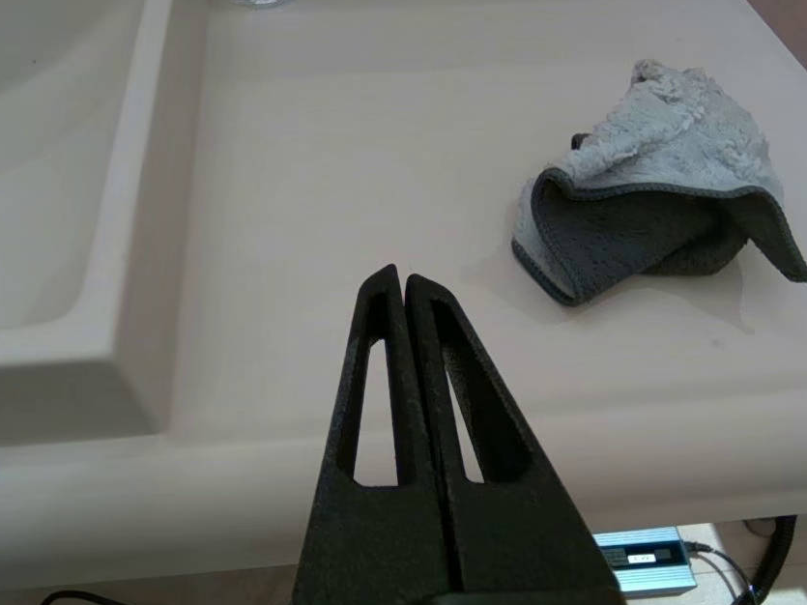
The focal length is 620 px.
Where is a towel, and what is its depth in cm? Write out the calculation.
Position in the image: (658, 194)
Edges: (650, 60), (668, 274)
Apparent span = √((668 - 650)² + (274 - 60)²) = 215 px
Real span ≈ 9.3 cm
Depth = focal length · real span / apparent span = 620 · 9.3 / 215 = 26.8 cm
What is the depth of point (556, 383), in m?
0.256
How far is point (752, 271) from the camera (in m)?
0.289
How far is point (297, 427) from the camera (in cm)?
24.3
